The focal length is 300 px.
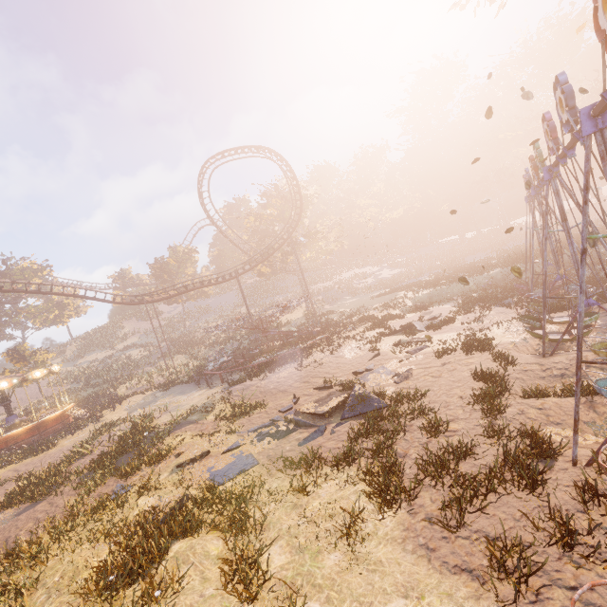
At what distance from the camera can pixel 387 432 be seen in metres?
8.54

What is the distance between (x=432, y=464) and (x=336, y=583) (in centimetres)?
327

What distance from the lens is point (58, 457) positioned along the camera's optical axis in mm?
16703

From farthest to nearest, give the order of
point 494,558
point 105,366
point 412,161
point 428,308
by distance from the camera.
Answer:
point 412,161 > point 105,366 > point 428,308 > point 494,558

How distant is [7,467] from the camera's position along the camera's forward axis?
715 inches

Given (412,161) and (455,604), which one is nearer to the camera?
(455,604)

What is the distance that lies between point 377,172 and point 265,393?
2668 inches

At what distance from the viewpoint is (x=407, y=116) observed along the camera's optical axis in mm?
71250

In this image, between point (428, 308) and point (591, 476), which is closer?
point (591, 476)

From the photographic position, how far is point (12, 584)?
22.6ft

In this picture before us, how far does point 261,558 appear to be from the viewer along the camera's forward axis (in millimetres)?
6121

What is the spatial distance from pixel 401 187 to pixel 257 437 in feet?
246

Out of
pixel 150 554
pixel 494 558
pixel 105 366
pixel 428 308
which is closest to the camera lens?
pixel 494 558

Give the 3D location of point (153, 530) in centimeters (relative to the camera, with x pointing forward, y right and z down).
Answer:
(756, -375, 566)

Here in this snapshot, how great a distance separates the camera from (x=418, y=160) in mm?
68375

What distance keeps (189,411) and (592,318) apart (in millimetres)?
19032

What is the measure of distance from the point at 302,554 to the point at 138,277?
76694 millimetres

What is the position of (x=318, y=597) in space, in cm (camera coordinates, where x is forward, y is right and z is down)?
(499, 24, 482)

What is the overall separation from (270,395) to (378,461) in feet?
30.5

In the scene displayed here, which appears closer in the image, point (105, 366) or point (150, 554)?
point (150, 554)

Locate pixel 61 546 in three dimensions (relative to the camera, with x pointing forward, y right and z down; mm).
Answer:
(7609, -6076, 6099)

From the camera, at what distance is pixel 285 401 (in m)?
14.7

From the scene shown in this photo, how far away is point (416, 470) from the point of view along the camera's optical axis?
7.16 metres
